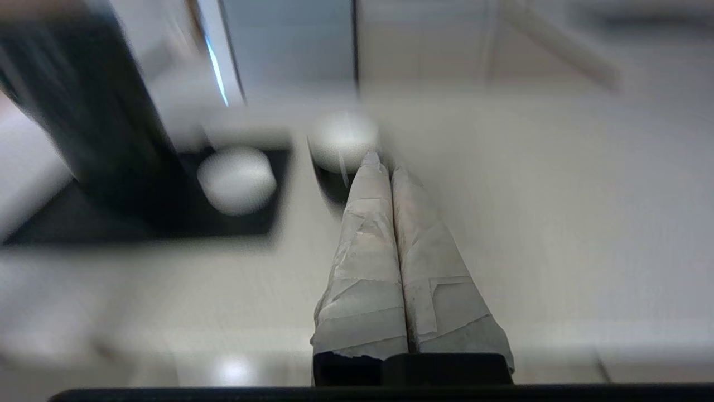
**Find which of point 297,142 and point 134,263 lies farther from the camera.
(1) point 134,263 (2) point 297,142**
2

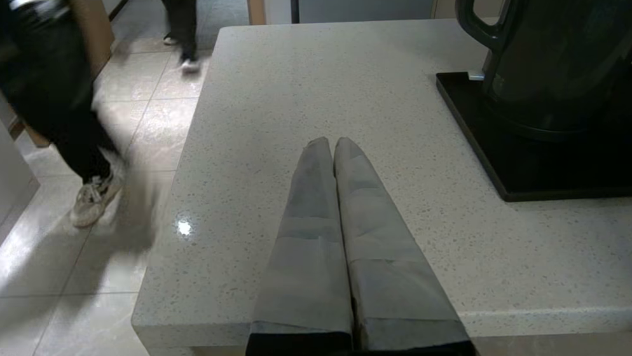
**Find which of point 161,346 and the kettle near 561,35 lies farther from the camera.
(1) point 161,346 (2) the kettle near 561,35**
2

